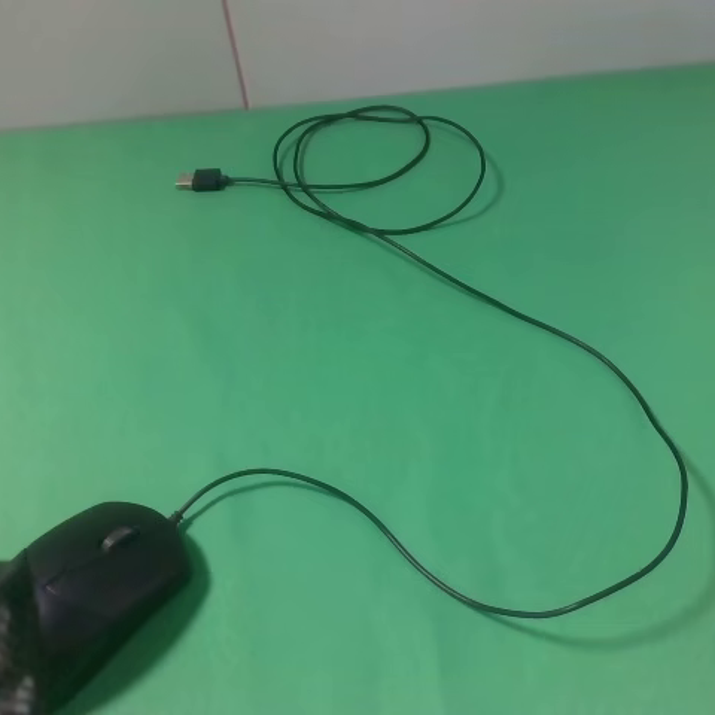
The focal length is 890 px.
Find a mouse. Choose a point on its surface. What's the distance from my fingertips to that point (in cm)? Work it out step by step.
Where the fingertips would meet: at (386, 594), depth: about 12.0 cm
Mouse: at (107, 566), depth: about 38.4 cm
Ahead = object depth - fingertip depth = 38.4 - 12.0 = 26.4 cm
Right of the fingertips: about -10.8 cm
Down from the fingertips: about 5.6 cm
Total distance = sqrt(ahead^2 + right^2 + down^2) = sqrt(26.4^2 + (-10.8)^2 + 5.6^2) = 29.1 cm
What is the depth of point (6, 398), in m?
0.50
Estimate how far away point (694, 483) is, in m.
0.42
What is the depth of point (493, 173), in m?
0.60
